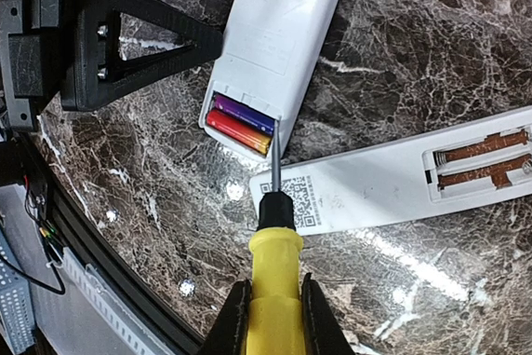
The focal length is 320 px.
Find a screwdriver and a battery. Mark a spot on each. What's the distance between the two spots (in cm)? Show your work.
Screwdriver: at (276, 333), depth ≈ 6.5 cm
Battery: at (226, 104), depth ≈ 17.3 cm
Gap in the image plane ≈ 6.8 cm
Depth gap = 17.3 - 6.5 = 10.8 cm
Total distance = sqrt(gap in the image plane^2 + depth gap^2) = sqrt(6.8^2 + 10.8^2) = 12.8 cm
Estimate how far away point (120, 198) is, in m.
0.253
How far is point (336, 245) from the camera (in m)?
0.167
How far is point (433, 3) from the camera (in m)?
0.132
